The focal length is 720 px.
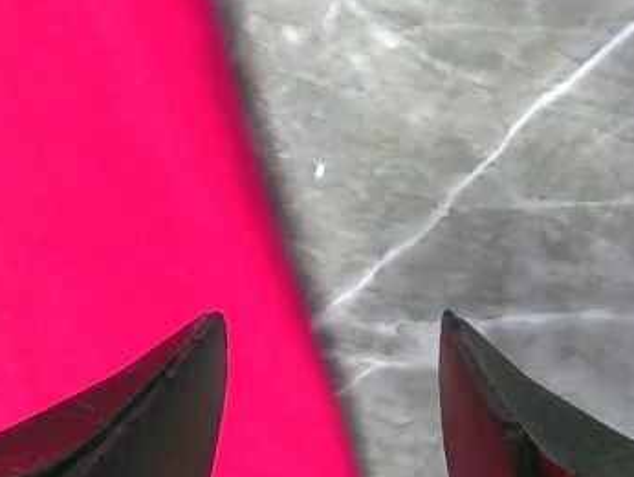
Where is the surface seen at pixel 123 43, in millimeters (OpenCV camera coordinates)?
(-47, -48, 178)

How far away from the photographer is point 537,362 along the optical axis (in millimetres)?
183

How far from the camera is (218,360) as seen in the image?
14.3cm

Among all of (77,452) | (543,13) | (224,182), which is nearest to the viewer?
(77,452)

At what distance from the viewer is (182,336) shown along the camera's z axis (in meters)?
0.131

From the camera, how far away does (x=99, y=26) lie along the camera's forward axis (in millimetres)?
178

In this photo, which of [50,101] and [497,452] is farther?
[50,101]

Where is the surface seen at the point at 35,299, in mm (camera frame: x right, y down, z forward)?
(-81, 18, 212)

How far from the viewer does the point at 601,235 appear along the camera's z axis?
0.168 m

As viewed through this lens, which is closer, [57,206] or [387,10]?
[387,10]

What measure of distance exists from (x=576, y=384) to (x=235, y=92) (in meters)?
0.114

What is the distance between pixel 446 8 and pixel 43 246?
0.416ft

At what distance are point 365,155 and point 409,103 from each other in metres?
0.017

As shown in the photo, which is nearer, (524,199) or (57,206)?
(524,199)

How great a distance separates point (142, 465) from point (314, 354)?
0.349 ft

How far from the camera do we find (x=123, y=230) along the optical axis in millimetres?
197

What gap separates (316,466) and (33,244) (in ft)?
0.333

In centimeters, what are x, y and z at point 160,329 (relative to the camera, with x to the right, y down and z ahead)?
(-4.4, 2.6, 20.5)

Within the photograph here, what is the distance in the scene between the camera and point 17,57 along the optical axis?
18.8 cm

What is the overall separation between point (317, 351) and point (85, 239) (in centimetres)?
7.1

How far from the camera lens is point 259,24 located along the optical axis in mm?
174

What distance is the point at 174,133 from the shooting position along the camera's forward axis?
18.3cm

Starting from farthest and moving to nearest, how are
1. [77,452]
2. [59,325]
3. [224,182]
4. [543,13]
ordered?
[59,325] > [224,182] > [543,13] > [77,452]
